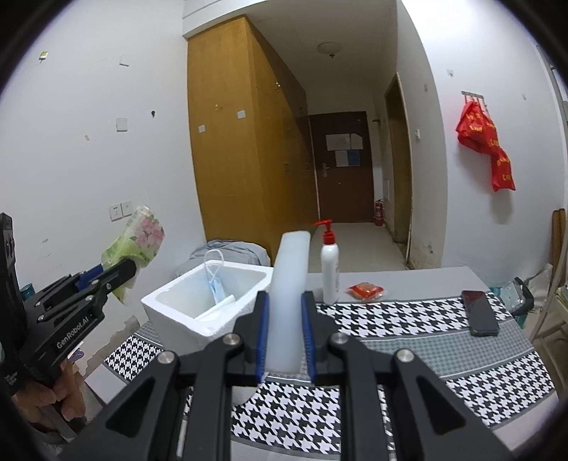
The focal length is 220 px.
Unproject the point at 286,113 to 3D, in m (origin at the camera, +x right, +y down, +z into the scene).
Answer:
(0.021, -1.441, 2.154)

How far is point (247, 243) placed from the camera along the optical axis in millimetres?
1676

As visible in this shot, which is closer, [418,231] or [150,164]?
[150,164]

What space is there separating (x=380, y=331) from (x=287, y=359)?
368 mm

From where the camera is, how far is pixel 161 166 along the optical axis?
1.285 meters

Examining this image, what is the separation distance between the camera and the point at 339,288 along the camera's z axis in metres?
0.565

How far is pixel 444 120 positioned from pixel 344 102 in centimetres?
289.2

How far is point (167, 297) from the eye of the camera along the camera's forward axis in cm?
32.4

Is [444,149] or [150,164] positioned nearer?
[444,149]

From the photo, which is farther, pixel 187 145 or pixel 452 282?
pixel 187 145

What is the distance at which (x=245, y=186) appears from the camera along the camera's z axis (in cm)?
156.1

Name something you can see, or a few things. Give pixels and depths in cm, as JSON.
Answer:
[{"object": "foam block", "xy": [289, 300], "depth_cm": 12.0}, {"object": "foam box", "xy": [199, 300], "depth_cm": 38.3}]

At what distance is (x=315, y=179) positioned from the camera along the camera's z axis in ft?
12.733

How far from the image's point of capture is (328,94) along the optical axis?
3257 mm

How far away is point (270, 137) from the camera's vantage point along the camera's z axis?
1.684 meters

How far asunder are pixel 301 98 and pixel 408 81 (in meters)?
2.143

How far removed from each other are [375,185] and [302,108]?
6.073 ft

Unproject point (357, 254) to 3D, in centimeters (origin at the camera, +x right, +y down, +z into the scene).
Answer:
(90.5, 16.2, 260.3)
